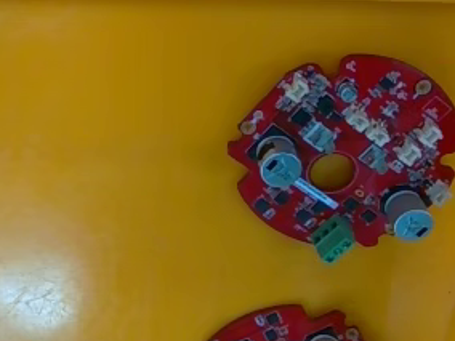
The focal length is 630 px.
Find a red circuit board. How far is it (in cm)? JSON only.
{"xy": [399, 104], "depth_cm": 24.7}
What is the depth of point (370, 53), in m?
0.252
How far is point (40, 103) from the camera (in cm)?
25.2
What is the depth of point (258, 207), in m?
0.273
